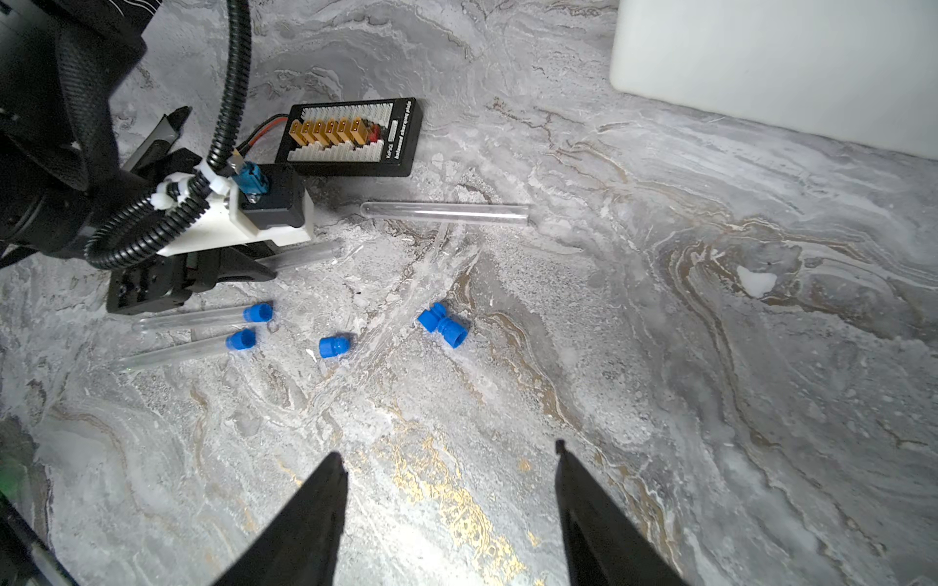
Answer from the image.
Which way should the end effector shift to line up with the black rectangular connector board at (340, 137), left or right? Left, that's it.
Tell me if the test tube at (402, 210) is further right than the fingers. Return a boolean. False
From the tips of the fingers, how far forward along the approach axis is the test tube at (402, 210)? (in cm) The test tube at (402, 210) is 22.7cm ahead.
Must the end effector translate rightward to align with the bright blue plastic stopper at (259, 314)? Return a boolean. False
Estimate how much forward motion is left before the fingertips draw even with the bright blue plastic stopper at (259, 314). (in cm) 18.9cm in the pointing direction.
What's the along-axis gap between the gripper tips and the black rectangular connector board at (340, 137)? (in cm) Around 28.4cm to go.
